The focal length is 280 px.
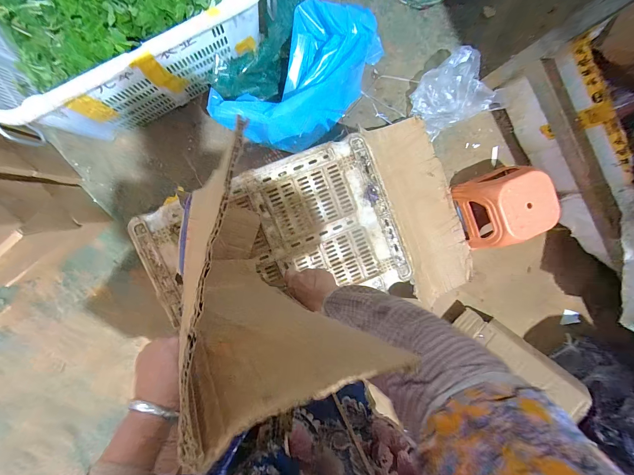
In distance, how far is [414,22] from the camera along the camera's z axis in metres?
0.992

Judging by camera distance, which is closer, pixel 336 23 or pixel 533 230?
pixel 336 23

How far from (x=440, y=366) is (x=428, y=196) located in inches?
36.17

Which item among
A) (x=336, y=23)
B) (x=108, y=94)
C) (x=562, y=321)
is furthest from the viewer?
(x=562, y=321)

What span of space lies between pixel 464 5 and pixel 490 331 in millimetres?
1163

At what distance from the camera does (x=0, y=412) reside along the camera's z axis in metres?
1.021

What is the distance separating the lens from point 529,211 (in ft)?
2.979

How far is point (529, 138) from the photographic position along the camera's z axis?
1.025 metres

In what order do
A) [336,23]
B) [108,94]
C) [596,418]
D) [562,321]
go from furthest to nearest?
1. [562,321]
2. [596,418]
3. [336,23]
4. [108,94]

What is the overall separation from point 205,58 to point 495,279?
4.403 ft

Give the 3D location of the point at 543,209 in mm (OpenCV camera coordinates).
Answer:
(739, -90, 918)

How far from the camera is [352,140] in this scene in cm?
65.4

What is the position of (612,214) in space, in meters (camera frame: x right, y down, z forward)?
(0.928, -0.072, 0.886)

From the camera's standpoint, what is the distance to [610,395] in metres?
0.875

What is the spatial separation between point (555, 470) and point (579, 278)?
1.410 metres

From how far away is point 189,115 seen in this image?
0.937 m

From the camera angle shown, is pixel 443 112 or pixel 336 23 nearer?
pixel 336 23

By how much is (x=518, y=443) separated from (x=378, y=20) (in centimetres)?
117.1

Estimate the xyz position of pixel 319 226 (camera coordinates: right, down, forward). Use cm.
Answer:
(0.6, -2.7, 67.2)

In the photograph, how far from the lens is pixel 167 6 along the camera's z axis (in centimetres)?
68.4

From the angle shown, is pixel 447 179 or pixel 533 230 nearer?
pixel 533 230

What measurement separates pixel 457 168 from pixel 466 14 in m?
0.539

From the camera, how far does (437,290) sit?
42.02 inches
